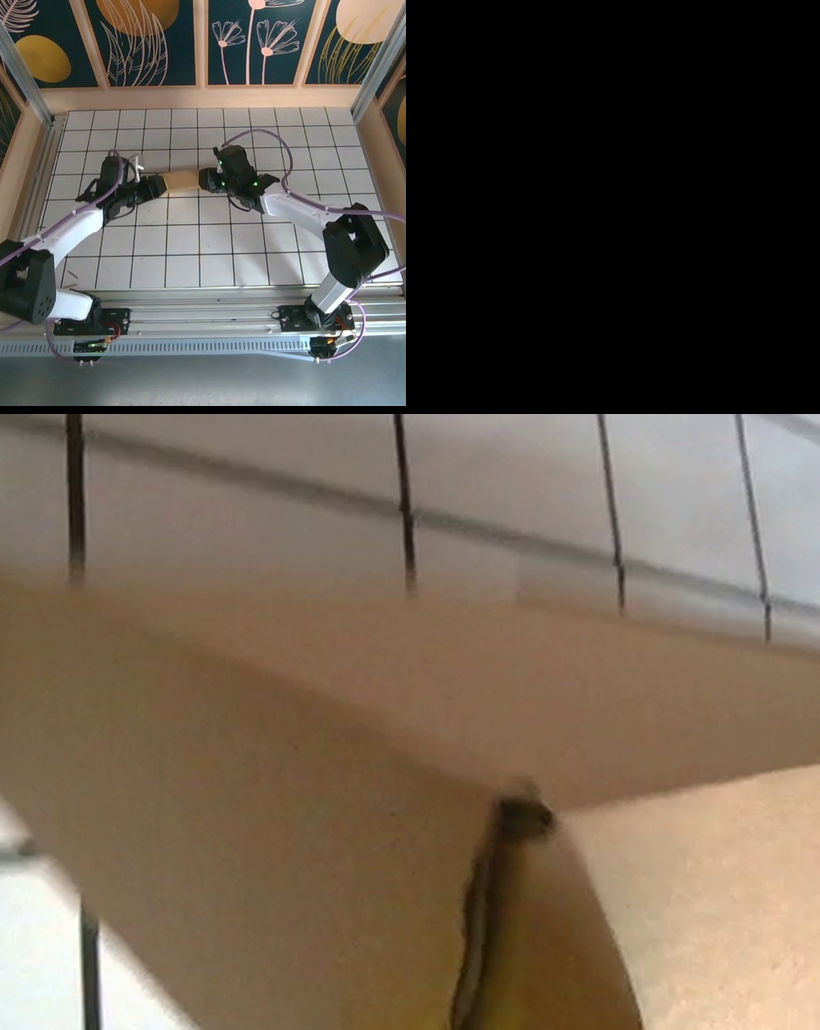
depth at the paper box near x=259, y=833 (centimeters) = 10
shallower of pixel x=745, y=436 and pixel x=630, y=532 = pixel x=630, y=532
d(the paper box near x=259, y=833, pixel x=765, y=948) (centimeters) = 6
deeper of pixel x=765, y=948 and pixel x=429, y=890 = pixel x=765, y=948
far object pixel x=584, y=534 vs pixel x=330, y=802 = pixel x=584, y=534
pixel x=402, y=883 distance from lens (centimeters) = 8
